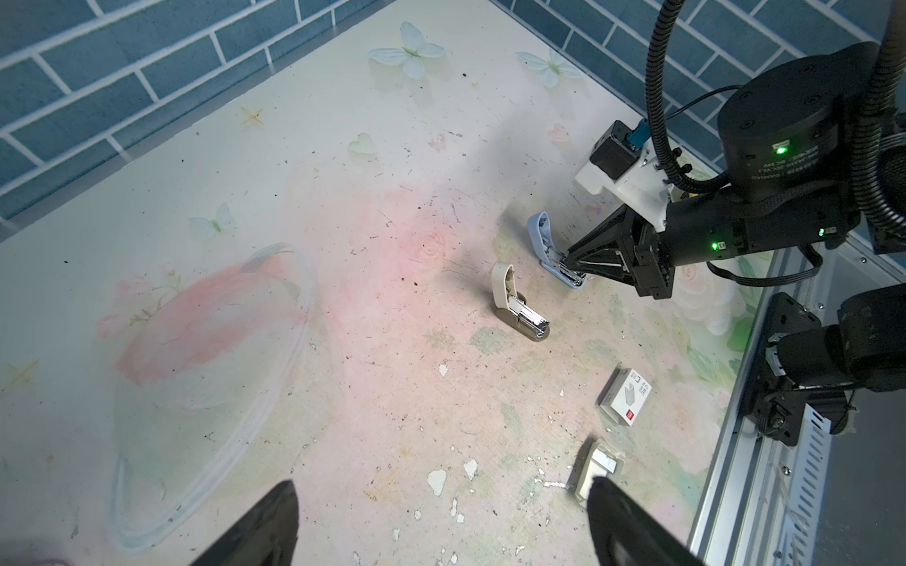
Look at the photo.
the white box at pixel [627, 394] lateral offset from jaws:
right by 21.1 cm
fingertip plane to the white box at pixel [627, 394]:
21.2 cm
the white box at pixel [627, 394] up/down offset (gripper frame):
down by 15.0 cm
